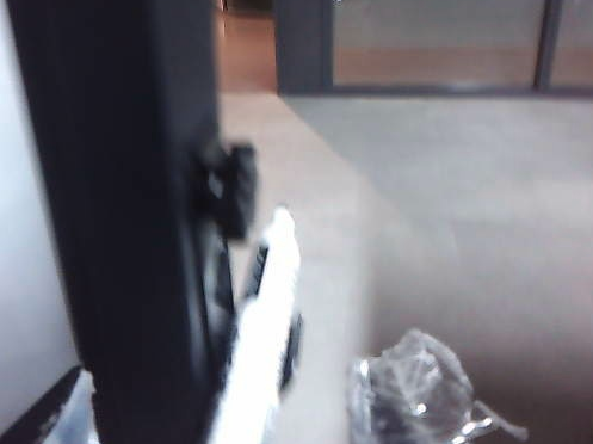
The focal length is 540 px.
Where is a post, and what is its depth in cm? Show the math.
Pixel: (111, 115)
Edges: (42, 170), (219, 136)
Apparent size = √((219 − 42)² + (170 − 136)²) = 180 px
Real size ≈ 3.6 cm
Depth = focal length × real size / apparent size = 540 × 3.6 / 180 = 10.8 cm
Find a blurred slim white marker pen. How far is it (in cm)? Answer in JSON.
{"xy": [264, 328], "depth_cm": 14.0}
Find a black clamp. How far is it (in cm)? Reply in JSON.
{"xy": [229, 187], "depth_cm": 11.4}
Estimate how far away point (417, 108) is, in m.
2.751
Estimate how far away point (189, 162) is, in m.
0.107
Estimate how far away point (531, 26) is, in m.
2.654
